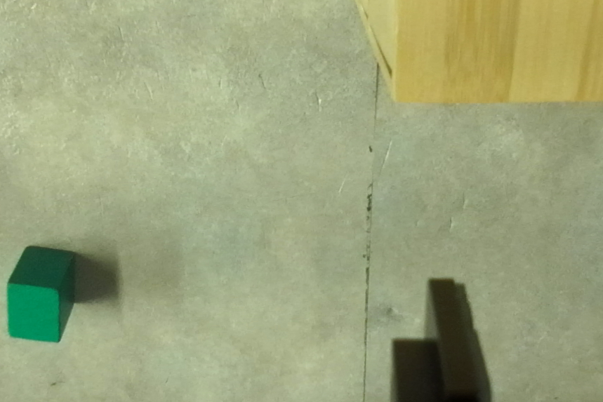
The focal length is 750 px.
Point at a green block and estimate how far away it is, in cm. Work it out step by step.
Pixel: (43, 272)
Endpoints: (34, 340), (46, 248)
Apparent size = √((46 - 34)² + (340 - 248)²) = 93 px
Actual size ≈ 5.3 cm
Distance = focal length × actual size / apparent size = 750 × 5.3 / 93 = 42.7 cm
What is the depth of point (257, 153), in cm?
41.5
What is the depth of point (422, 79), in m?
0.235
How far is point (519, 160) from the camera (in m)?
0.430
